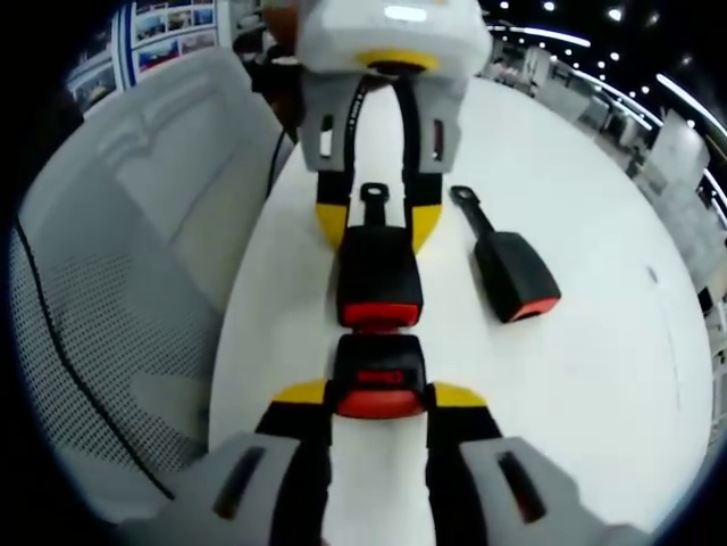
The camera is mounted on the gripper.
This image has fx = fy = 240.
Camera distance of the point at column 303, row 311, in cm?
Around 16.0cm.

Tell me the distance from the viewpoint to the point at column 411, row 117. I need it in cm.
Its depth is about 11.9cm.

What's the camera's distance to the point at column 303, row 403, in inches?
It's roughly 3.3in from the lens.

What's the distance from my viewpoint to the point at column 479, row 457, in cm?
I'd say 4.8cm.

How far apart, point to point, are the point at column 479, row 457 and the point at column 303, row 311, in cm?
13.8cm or so.

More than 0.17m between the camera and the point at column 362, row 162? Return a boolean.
true

